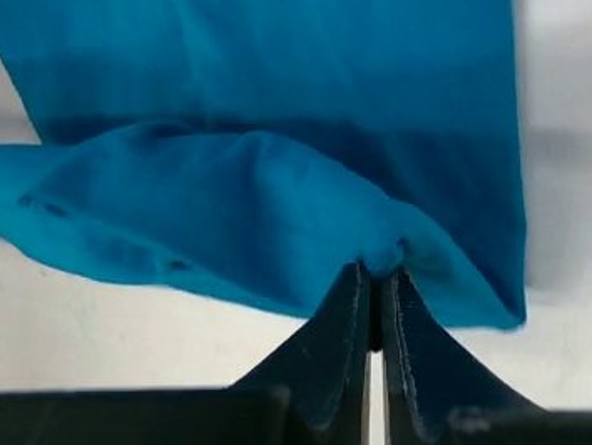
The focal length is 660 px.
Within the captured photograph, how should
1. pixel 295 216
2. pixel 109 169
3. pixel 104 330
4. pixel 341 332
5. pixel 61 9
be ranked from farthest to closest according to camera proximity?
pixel 104 330
pixel 61 9
pixel 109 169
pixel 295 216
pixel 341 332

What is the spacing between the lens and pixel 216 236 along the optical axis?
191 mm

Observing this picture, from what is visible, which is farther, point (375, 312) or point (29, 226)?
point (29, 226)

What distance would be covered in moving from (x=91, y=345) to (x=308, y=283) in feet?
0.661

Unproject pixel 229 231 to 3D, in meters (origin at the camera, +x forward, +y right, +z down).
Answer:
(0.190, -0.018, 0.002)

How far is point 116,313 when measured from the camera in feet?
1.066

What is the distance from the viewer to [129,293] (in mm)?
314

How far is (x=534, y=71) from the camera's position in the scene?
0.593ft

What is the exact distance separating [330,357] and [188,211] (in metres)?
0.109

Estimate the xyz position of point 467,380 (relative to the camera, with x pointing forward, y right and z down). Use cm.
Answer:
(8.2, 2.2, 2.0)

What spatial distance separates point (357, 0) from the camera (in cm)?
19.2

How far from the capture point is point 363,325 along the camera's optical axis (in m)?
0.108

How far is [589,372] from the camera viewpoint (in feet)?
0.709

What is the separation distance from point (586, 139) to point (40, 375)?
318 millimetres

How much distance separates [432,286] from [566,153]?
0.056m

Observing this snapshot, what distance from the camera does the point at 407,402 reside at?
73 mm

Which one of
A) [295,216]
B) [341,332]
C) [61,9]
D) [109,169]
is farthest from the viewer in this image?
[61,9]

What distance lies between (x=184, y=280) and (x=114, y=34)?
0.099 meters

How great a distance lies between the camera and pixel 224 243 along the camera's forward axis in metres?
0.190

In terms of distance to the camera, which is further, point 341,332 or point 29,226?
point 29,226

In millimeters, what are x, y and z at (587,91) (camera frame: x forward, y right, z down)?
(176, 82, -37)

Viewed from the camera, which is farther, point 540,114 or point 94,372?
point 94,372

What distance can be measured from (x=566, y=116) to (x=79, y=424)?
0.177 meters
